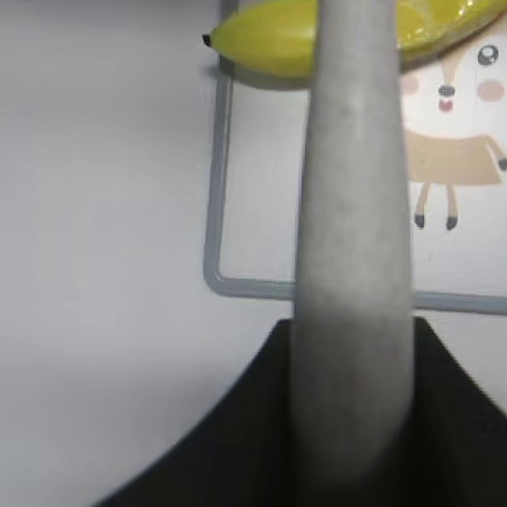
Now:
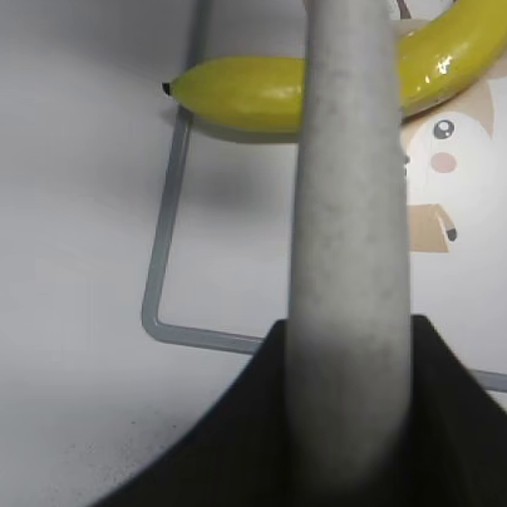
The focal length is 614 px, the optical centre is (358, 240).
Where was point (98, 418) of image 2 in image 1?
[172, 369]
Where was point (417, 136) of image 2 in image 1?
[461, 65]
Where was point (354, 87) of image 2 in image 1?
moved
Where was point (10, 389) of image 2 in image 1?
[87, 348]
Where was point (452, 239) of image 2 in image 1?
[504, 169]
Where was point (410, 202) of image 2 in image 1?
[459, 137]
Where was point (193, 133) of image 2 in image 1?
[236, 83]
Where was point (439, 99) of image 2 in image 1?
[482, 23]
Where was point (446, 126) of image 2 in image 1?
[490, 51]
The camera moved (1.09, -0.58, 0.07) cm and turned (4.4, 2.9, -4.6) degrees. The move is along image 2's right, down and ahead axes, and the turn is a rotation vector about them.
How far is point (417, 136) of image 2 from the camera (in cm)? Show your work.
In image 1: (461, 65)
Lens distortion: small
Corrected for the turn = (461, 65) rotated by (-4.4, -2.9, 4.6) degrees = (439, 123)
Parallax in x = 439 - 417 = 22 px
Pixels from centre = 439 - 358 = 81 px
Depth = (focal length * move right - pixels from centre * move ahead) / parallax = (614 * 1.09 - 81 * 0.07) / 22 = (669.26 - 5.67) / 22 = 663.59 / 22 = 30.2 cm
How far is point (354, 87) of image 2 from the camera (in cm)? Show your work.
In image 1: it moved, so can't triangulate
Estimated depth ≈ 9.2 cm
